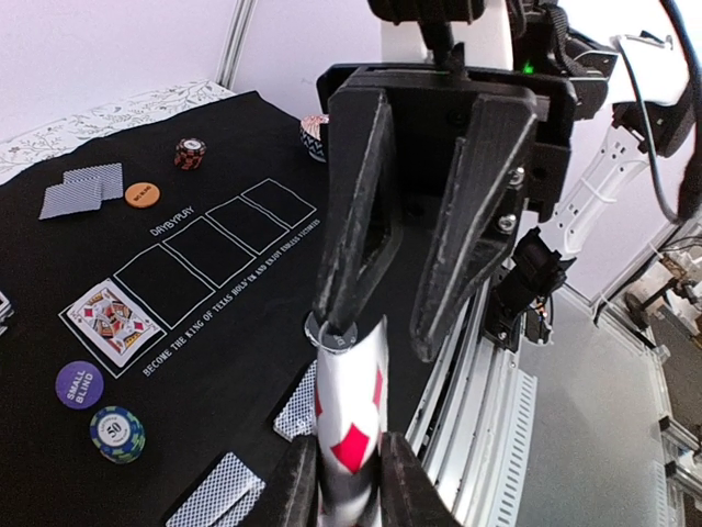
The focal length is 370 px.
far object the face-up king @ column 108, row 320 vs the purple chip @ column 80, row 384: the face-up king
the green chip @ column 117, row 434 camera distance: 22.6 centimeters
Euclidean distance the purple chip @ column 80, row 384 to the face-up king @ column 108, row 320: 7.2 centimeters
line length the green chip @ column 117, row 434 to the orange chip @ column 140, row 194: 32.2 centimeters
farther one between pixel column 33, row 336 and the orange chip @ column 140, row 194: the orange chip @ column 140, row 194
